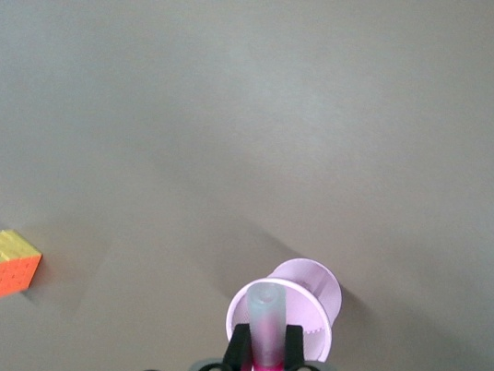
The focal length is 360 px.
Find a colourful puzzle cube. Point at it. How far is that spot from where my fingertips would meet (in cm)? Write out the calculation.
Where the fingertips would meet: pixel (267, 360), depth ≈ 16.4 cm
Colourful puzzle cube: pixel (16, 258), depth ≈ 44.1 cm
Ahead = object depth - fingertip depth = 44.1 - 16.4 = 27.7 cm
Right of the fingertips ≈ -33.1 cm
Down from the fingertips ≈ -2.1 cm
Straight-line distance = sqrt(ahead^2 + right^2 + down^2) = sqrt(27.7^2 + (-33.1)^2 + (-2.1)^2) = 43.2 cm
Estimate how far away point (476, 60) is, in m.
0.311
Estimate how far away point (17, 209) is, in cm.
47.5
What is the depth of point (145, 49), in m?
0.397
